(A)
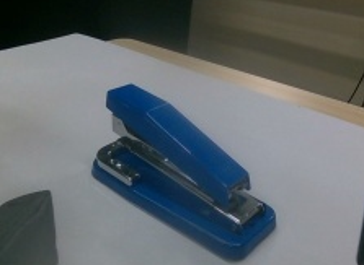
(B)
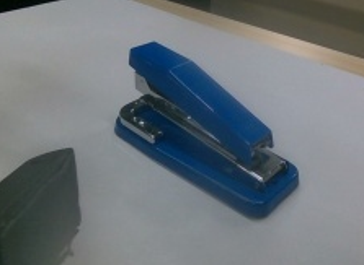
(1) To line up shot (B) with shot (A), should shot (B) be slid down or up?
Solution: Down
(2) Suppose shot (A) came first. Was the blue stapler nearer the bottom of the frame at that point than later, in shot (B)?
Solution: Yes
